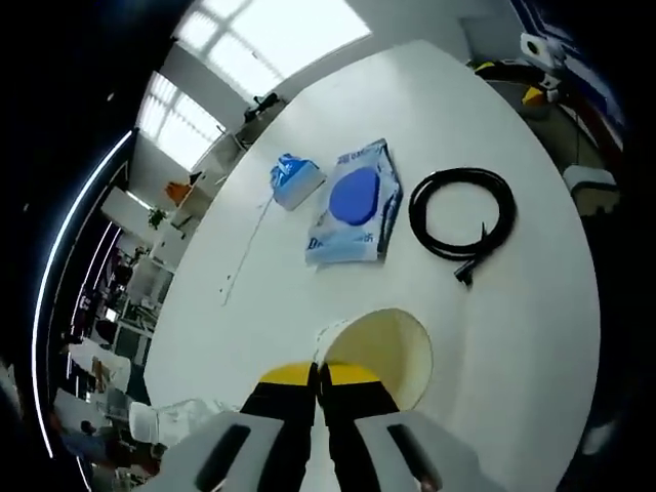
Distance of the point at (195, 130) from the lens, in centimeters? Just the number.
262.9
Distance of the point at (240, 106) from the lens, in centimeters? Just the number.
215.6
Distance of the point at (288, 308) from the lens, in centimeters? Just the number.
30.0
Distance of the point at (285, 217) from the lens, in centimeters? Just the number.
42.9
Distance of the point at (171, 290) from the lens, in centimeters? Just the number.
76.2
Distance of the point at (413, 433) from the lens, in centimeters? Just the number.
4.7
